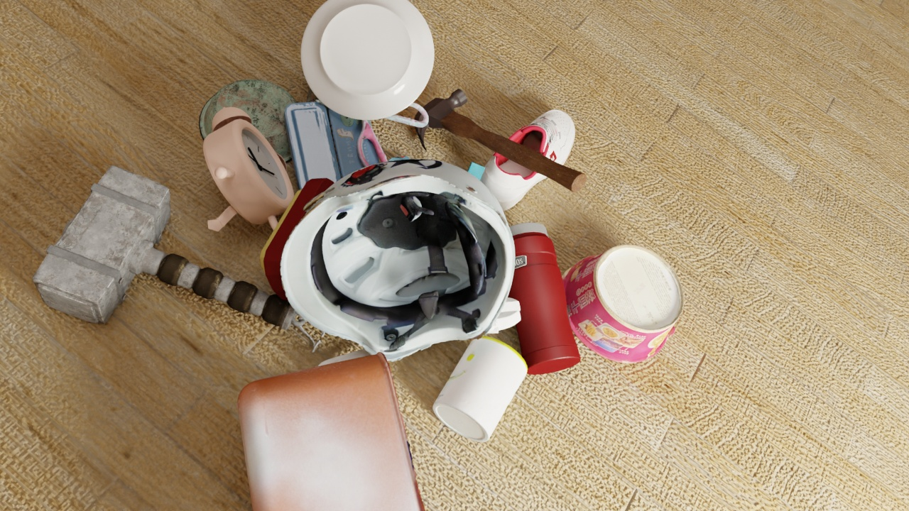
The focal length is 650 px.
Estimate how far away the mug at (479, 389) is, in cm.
82.1
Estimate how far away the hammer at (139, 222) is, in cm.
80.3
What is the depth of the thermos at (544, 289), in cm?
91.1
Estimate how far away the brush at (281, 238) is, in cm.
82.4
